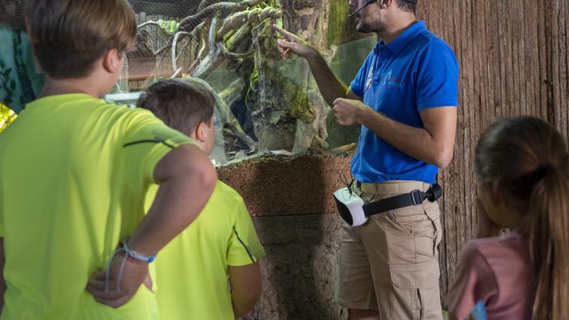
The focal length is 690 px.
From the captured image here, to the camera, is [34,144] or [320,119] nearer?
[34,144]

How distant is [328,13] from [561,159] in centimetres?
240

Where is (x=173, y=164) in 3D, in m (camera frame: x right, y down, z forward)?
(-0.24, 0.01, 1.46)

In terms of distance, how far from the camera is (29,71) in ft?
18.9

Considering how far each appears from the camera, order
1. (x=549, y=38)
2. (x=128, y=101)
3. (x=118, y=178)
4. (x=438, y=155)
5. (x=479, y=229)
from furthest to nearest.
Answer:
1. (x=549, y=38)
2. (x=128, y=101)
3. (x=438, y=155)
4. (x=479, y=229)
5. (x=118, y=178)

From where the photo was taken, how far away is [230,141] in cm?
408

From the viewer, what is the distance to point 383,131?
2769 mm

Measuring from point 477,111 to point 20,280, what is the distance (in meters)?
3.53

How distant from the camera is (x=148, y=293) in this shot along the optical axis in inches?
64.8

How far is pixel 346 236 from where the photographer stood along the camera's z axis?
3.08 metres

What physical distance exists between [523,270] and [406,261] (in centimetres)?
105

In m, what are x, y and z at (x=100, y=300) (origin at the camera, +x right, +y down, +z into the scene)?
(-0.41, 0.32, 1.55)

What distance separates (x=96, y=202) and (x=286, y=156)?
2.19 meters

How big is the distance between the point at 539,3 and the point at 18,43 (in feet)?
13.7

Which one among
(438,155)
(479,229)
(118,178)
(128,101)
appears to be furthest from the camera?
(128,101)

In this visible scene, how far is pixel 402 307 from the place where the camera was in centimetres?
278

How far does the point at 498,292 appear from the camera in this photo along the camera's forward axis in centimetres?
176

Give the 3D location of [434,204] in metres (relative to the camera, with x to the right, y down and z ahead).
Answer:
(0.65, 0.19, 2.94)

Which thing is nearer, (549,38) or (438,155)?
(438,155)

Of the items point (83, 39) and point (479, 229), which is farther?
point (479, 229)

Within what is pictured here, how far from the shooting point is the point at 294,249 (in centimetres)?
364

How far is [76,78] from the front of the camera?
165 cm

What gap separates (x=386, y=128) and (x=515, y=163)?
37.9 inches
